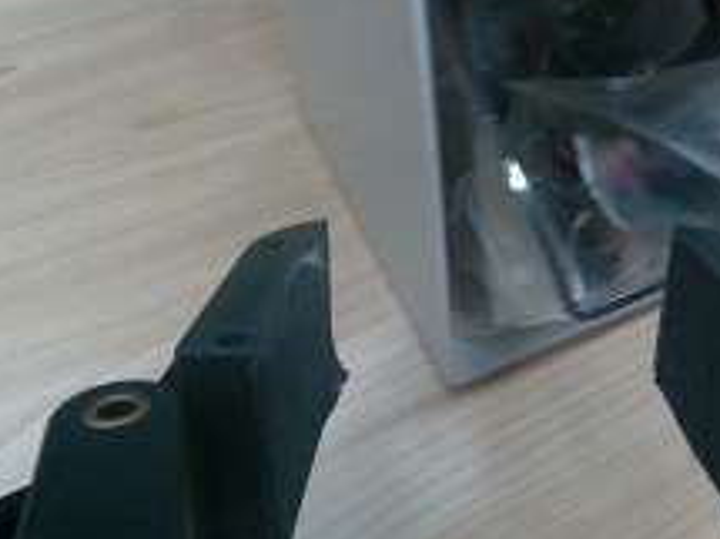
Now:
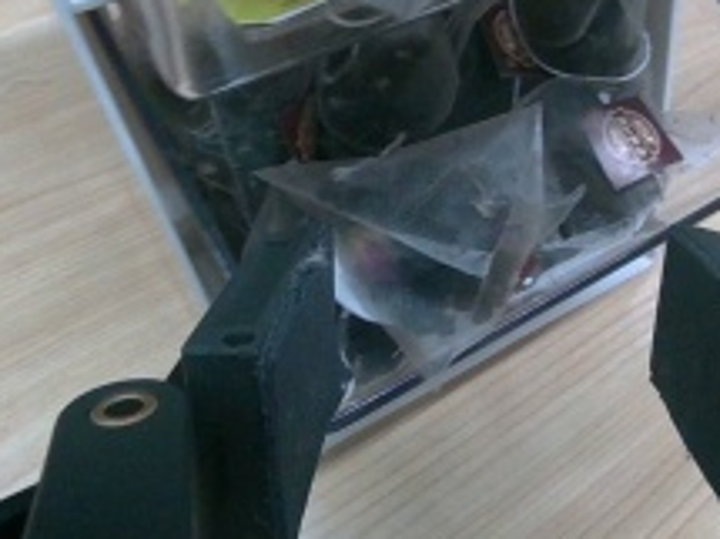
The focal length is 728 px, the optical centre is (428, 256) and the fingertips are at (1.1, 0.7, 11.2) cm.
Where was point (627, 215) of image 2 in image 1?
out of view
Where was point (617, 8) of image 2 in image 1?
out of view
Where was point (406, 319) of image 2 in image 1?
[656, 229]
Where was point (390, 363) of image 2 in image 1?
[607, 277]
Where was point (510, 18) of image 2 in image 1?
out of view
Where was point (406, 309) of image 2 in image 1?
[658, 220]
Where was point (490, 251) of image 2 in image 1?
out of view
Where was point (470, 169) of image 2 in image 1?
out of view
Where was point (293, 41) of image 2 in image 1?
out of view
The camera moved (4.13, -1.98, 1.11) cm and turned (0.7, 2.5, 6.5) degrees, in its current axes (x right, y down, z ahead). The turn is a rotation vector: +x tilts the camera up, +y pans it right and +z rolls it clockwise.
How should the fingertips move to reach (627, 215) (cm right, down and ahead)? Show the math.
Same point in image 1: out of view, so can't triangulate
Depth ≈ 17.9 cm
Right of the camera = (x − centre x) × depth ÷ focal length = (627 − 428) × 17.9 ÷ 728 = 4.9 cm
Down from the camera = (y − centre y) × depth ÷ focal length = (215 − 256) × 17.9 ÷ 728 = -1.0 cm
Offset = (right, down, depth) − fingertips = (4.9, -1.0, 17.9) − (1.1, 0.7, 11.2) = (3.8, -1.7, 6.7) cm
If I closed now, would that point be between the fingertips? no
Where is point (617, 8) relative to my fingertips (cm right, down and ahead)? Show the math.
Same point in image 1: out of view, so can't triangulate
Depth ≈ 16.7 cm
Right of the camera = (x − centre x) × depth ÷ focal length = (617 − 428) × 16.7 ÷ 728 = 4.3 cm
Down from the camera = (y − centre y) × depth ÷ focal length = (8 − 256) × 16.7 ÷ 728 = -5.7 cm
Offset = (right, down, depth) − fingertips = (4.3, -5.7, 16.7) − (1.1, 0.7, 11.2) = (3.2, -6.4, 5.5) cm
If I closed now, would that point be between the fingertips? no
